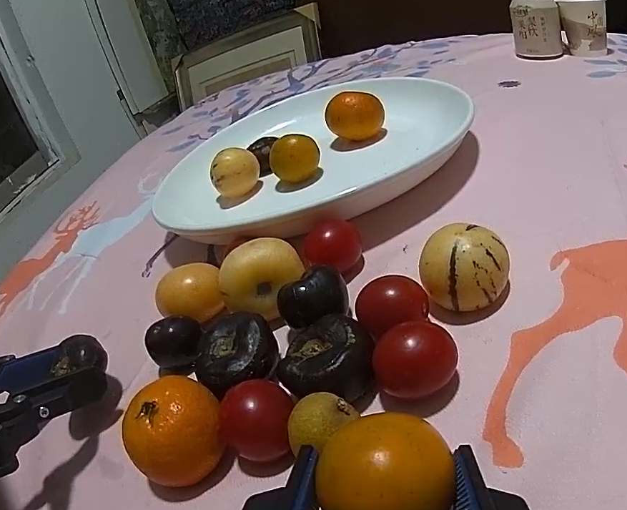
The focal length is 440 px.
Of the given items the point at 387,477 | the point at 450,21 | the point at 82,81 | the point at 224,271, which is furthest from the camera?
the point at 82,81

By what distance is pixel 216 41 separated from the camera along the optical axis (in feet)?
5.17

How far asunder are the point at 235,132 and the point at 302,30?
3.862ft

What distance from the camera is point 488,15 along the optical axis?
117.1 centimetres

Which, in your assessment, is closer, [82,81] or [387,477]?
[387,477]

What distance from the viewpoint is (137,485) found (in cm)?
16.7

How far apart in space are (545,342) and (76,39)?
1774 mm

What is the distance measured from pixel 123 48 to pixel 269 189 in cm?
160.4

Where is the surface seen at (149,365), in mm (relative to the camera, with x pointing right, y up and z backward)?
(-95, -58, -233)

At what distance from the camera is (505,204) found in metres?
0.24

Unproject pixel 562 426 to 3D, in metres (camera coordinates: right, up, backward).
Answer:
(0.084, -0.056, -0.124)

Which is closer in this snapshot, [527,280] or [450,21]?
[527,280]

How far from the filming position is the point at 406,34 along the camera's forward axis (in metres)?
1.31

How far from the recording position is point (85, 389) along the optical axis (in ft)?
0.63

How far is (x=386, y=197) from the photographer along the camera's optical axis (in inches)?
9.80

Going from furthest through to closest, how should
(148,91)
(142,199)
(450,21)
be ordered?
(148,91) → (450,21) → (142,199)

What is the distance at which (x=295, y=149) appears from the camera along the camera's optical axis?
0.31 metres

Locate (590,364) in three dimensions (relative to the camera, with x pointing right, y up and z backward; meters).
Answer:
(0.104, -0.038, -0.138)

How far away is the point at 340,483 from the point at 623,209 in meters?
0.22

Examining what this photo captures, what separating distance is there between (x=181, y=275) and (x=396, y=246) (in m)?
0.12

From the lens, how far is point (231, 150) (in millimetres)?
334

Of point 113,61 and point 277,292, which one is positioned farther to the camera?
point 113,61

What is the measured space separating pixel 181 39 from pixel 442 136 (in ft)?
5.97
